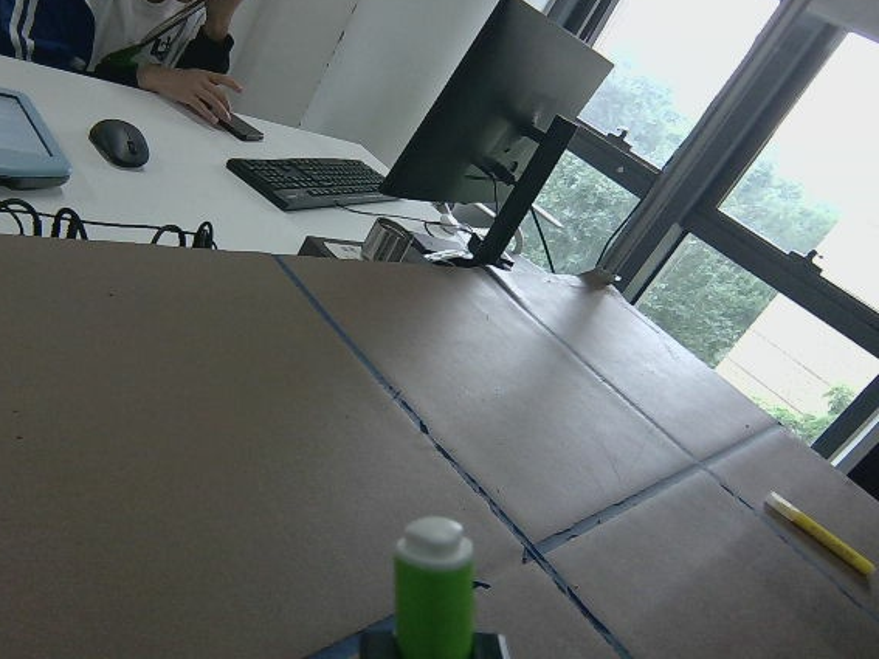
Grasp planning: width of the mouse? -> Roughly 8.8 centimeters.
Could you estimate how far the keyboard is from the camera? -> Roughly 128.3 centimeters.
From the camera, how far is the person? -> Roughly 128.5 centimeters.
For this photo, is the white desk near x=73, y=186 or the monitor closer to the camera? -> The white desk.
